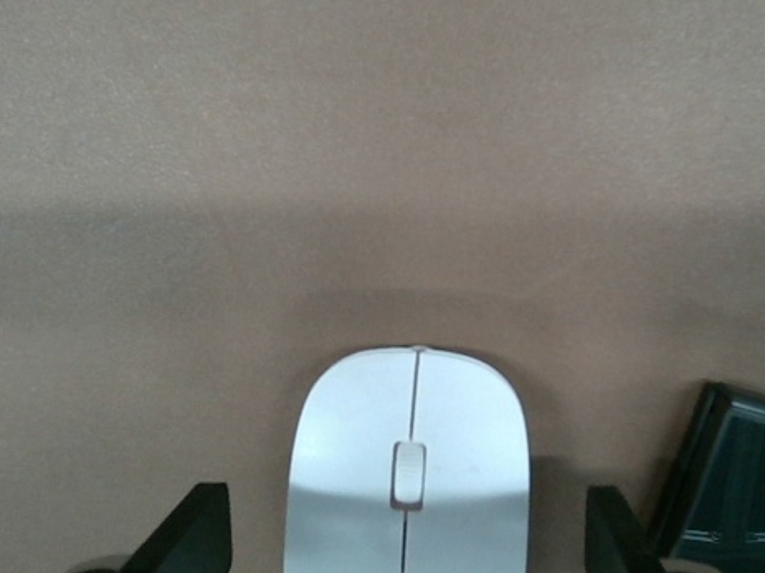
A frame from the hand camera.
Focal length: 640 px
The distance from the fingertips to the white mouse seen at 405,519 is 22 mm.
